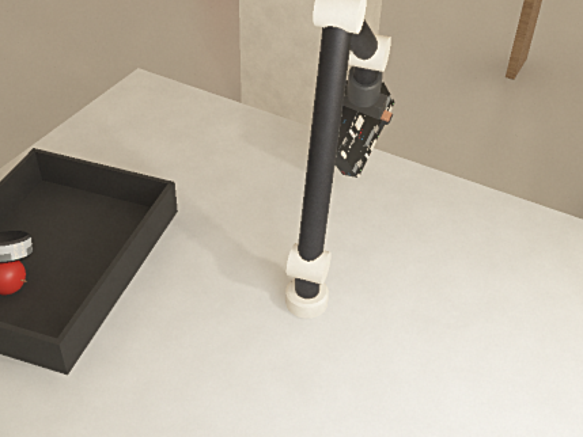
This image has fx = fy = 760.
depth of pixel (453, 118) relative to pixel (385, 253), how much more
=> 1.44m
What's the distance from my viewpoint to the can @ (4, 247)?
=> 1.22m
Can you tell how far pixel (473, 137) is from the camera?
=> 2.74m
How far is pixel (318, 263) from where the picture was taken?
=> 1.20m
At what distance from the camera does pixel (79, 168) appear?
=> 1.45m
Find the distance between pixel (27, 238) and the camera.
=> 1.26m
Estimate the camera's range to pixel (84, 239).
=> 1.39m
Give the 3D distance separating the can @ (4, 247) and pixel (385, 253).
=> 0.65m
